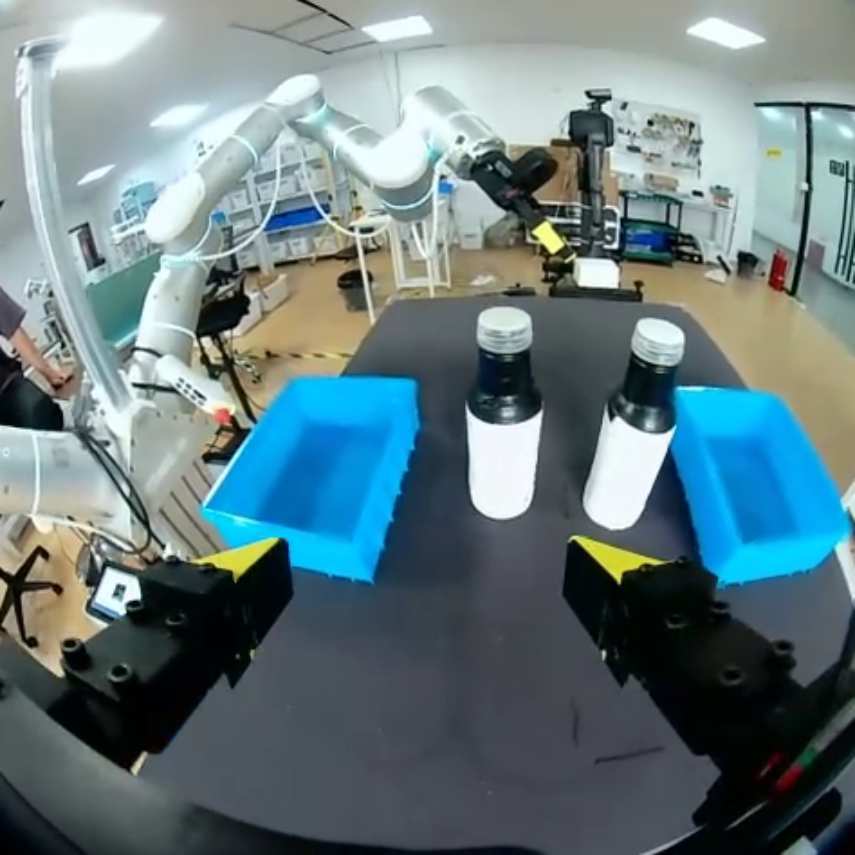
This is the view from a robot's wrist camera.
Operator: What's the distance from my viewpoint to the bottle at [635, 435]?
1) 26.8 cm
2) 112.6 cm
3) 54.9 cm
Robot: 1
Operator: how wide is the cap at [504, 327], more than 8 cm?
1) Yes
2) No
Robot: 2
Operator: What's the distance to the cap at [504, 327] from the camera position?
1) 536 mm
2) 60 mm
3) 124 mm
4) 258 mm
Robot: 4
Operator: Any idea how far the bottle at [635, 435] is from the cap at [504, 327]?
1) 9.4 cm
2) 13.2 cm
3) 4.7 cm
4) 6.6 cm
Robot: 2
